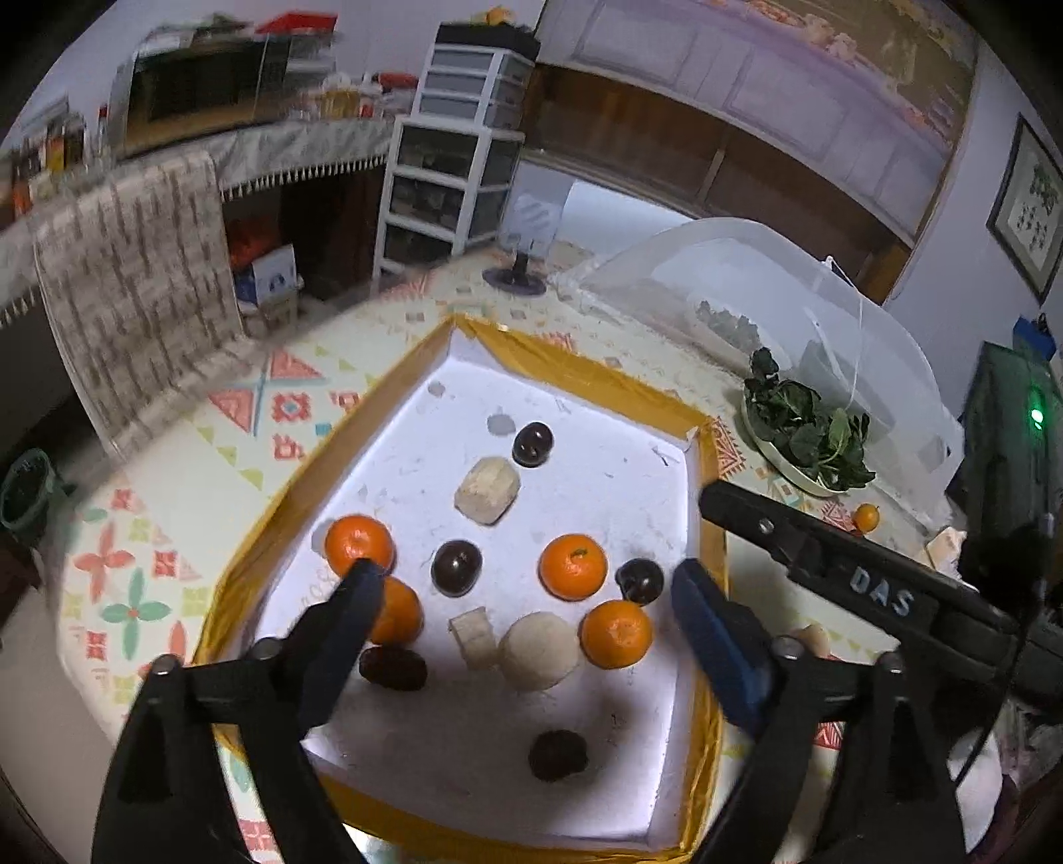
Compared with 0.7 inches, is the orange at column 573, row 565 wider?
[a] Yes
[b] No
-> a
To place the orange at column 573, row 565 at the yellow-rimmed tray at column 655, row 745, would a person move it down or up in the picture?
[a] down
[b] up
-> a
